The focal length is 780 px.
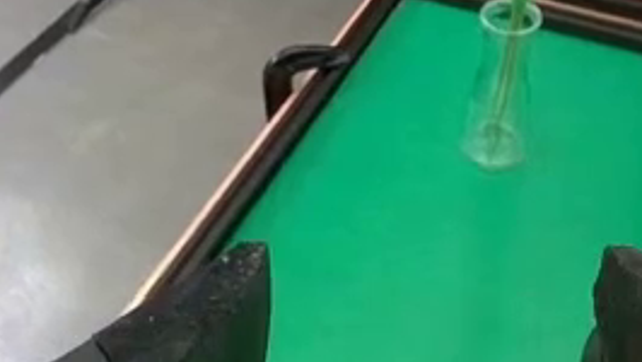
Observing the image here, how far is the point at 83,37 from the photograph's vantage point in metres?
2.16

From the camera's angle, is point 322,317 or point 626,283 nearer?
point 626,283

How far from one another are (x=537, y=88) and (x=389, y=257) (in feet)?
0.79

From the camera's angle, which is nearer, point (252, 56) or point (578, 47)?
point (578, 47)

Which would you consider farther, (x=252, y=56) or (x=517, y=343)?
(x=252, y=56)

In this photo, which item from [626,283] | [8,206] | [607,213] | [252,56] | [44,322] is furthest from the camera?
[252,56]

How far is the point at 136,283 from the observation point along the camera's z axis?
5.277ft

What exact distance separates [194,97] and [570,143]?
1410 mm

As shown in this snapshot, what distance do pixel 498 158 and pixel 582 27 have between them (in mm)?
209

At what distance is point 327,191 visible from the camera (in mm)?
661

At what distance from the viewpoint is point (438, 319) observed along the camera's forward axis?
572 mm

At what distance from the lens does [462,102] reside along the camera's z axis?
2.369 feet

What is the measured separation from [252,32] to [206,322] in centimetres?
210.0

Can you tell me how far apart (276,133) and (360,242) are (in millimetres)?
137

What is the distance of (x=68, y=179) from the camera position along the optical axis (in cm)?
181.0

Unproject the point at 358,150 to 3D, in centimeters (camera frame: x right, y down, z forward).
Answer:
(3.4, -2.7, 69.1)

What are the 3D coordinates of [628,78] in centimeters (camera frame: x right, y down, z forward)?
(29.6, -9.9, 72.9)

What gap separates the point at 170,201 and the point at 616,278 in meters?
1.69

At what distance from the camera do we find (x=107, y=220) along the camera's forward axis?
1.73 meters

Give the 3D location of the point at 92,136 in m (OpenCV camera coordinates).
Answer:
(-0.541, -0.109, 1.901)

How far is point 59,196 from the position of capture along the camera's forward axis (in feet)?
5.84

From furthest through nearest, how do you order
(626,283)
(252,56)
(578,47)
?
(252,56), (578,47), (626,283)

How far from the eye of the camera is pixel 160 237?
168.4 centimetres
